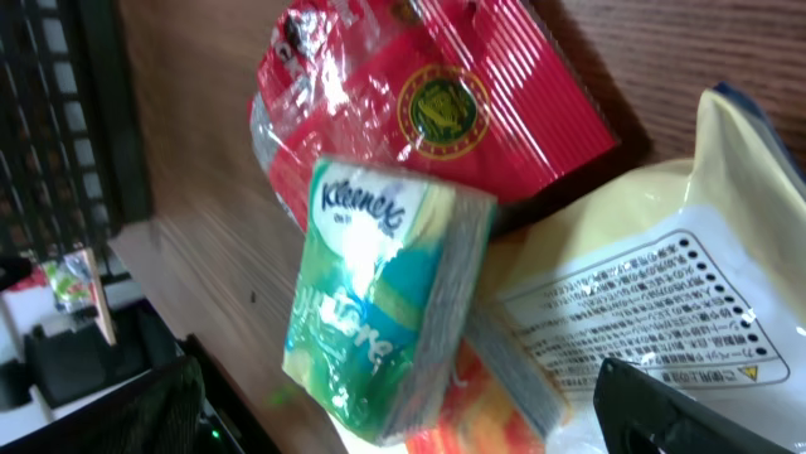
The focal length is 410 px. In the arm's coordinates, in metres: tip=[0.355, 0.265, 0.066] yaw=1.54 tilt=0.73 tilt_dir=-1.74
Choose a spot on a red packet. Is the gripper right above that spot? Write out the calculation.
Red packet: pixel (426, 86)
Going straight down, the gripper lands at: (469, 323)
Gap right in the image ≈ -0.030 m
Gap up in the image ≈ 0.063 m
Image right, in the arm's axes = (cos(yaw), sin(yaw)) = (cos(1.54), sin(1.54)) = (0.031, 1.000)
Image up, in the arm's axes = (-sin(yaw), cos(yaw)) = (-1.000, 0.031)
Move = gap right × image right + gap up × image up = -0.030 × (0.031, 1.000) + 0.063 × (-1.000, 0.031) = (-0.064, -0.028) m
New position = tip + move = (0.355, 0.265) + (-0.064, -0.028) = (0.291, 0.237) m
Length of the move = √((-0.064)² + (-0.028)²) = 0.070 m
Lined up (within 0.02 m)? 0.070 ≥ 0.02, so no
